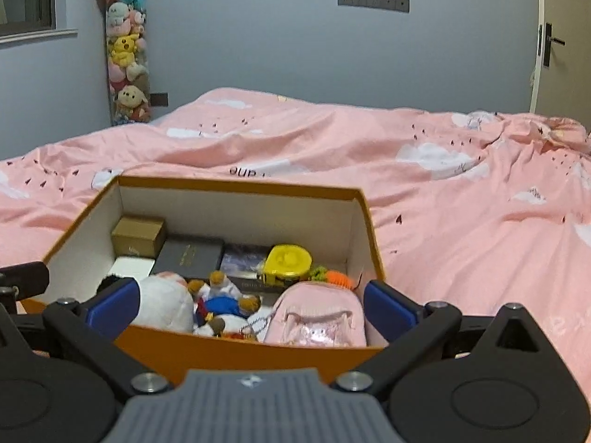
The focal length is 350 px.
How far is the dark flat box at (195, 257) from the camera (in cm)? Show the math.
Physical span: about 7.5 cm
Opposite edges: (158, 255), (221, 260)
Span in the image = sqrt((221 - 158)^2 + (260 - 255)^2) = 63 px
Depth = focal length * physical span / span in the image = 350 * 7.5 / 63 = 41.7 cm
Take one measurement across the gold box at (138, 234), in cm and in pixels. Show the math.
Physical span: about 5.0 cm
Opposite edges: (138, 257), (139, 216)
Span in the image = sqrt((139 - 138)^2 + (257 - 216)^2) = 41 px
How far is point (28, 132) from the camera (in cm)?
140.6
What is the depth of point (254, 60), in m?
1.91
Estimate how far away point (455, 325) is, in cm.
7.4
